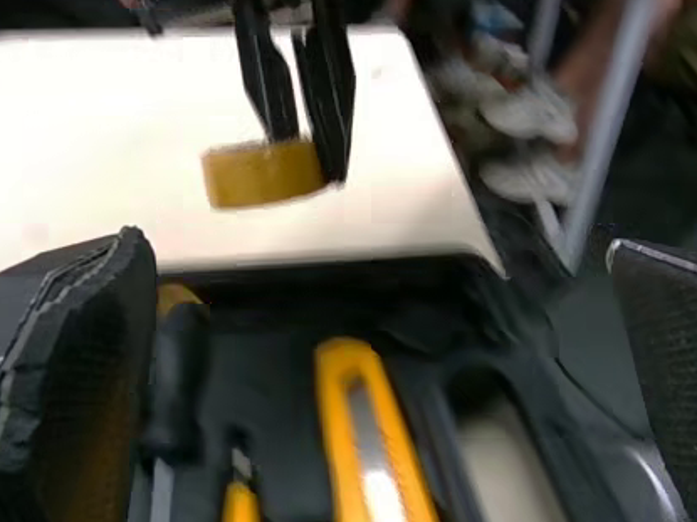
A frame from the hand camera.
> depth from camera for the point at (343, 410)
Its depth is about 23.2cm.
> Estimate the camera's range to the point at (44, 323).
Roughly 6.3cm.
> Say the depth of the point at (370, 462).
21.5cm, roughly.
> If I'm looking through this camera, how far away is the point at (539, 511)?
20.7cm or so.
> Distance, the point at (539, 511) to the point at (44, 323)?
Looks like 18.6cm.
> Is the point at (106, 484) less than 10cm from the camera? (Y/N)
Y.
